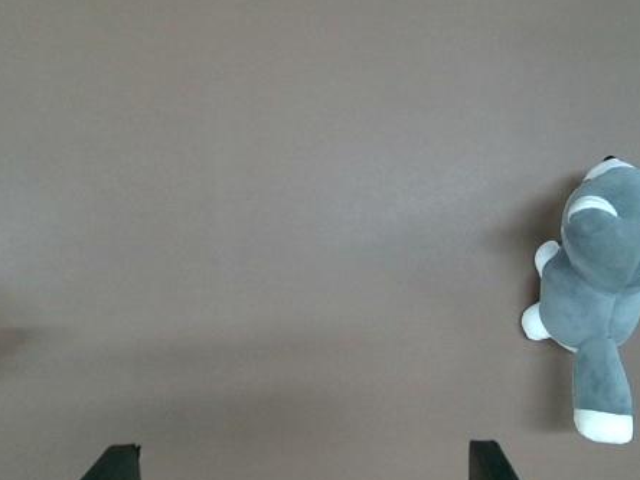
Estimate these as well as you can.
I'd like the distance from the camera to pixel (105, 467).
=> around 5.3 inches
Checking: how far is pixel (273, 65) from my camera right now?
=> around 25.1 inches
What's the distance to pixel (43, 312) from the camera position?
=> around 25.4 inches
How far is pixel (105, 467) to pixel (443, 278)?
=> around 20.8 inches
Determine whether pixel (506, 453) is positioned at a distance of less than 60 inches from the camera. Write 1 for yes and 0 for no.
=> 1
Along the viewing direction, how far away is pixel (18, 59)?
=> around 25.6 inches
